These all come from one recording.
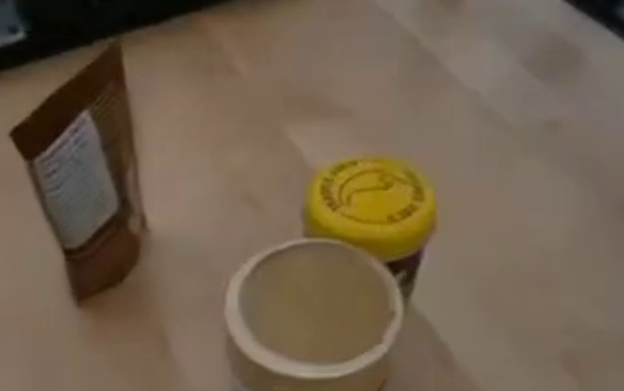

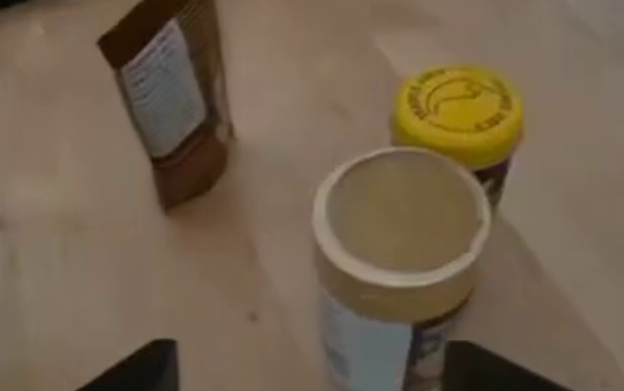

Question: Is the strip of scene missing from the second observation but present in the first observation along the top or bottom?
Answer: top

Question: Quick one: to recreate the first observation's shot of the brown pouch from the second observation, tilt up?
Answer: yes

